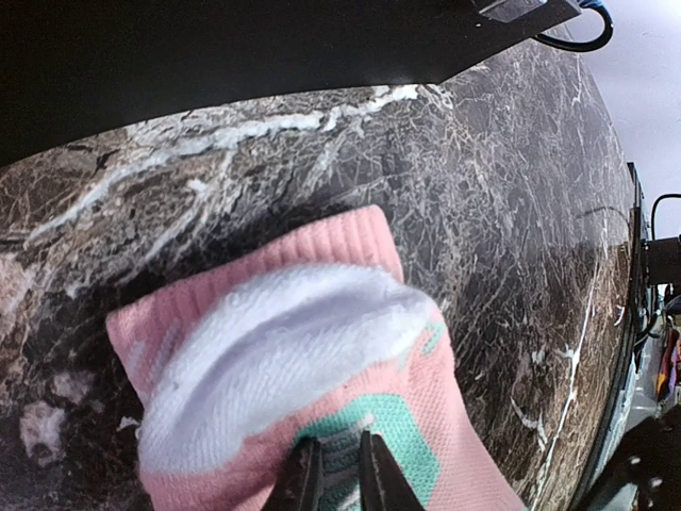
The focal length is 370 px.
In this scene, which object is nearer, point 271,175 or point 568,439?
point 271,175

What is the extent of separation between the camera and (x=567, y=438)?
0.21 meters

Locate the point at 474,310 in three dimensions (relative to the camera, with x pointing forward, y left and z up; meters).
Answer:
(0.148, -0.061, -0.023)

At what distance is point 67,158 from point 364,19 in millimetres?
79

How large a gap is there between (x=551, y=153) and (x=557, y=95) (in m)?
0.09

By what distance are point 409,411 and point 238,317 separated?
0.193 ft

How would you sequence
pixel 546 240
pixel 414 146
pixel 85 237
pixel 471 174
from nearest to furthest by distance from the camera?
pixel 85 237, pixel 414 146, pixel 471 174, pixel 546 240

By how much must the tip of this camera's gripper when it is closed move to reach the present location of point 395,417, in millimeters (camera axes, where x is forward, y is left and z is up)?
(8, -16, 5)

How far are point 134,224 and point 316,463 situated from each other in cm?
7.1

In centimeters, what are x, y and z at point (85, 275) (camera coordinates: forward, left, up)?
(7.3, 5.8, -0.4)

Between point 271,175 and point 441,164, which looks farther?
point 441,164

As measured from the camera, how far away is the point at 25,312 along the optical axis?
0.06 meters

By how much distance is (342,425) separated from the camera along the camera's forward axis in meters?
0.09

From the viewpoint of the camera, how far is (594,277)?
254mm

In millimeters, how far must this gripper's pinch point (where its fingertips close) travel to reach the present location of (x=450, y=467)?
43

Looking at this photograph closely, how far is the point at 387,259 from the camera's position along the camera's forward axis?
4.48 inches

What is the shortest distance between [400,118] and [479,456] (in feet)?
0.43

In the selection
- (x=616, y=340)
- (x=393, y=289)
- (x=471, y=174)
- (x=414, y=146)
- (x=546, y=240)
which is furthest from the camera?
(x=616, y=340)

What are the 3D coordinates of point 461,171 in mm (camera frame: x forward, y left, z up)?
(153, -58, 38)

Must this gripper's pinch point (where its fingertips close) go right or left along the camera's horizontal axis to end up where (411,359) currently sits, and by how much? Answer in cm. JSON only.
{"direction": "right", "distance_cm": 2.1}

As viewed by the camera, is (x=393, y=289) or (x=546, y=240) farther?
(x=546, y=240)

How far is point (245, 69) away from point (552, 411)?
0.25 metres

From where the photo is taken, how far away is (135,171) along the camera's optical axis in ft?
0.27

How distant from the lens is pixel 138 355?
0.245 ft

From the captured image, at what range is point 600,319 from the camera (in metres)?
0.26

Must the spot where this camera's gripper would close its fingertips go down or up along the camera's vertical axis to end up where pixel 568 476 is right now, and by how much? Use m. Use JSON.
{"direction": "down", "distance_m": 0.124}

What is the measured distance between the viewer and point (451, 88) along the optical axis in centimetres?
16.0
